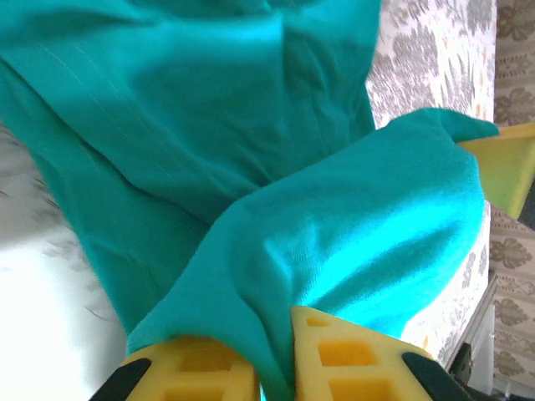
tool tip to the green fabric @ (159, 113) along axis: 54 mm
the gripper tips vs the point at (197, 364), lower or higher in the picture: Higher
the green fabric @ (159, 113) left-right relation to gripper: Left
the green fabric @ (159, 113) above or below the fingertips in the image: Above
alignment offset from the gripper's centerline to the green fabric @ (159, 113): 43 mm left / 48 mm up
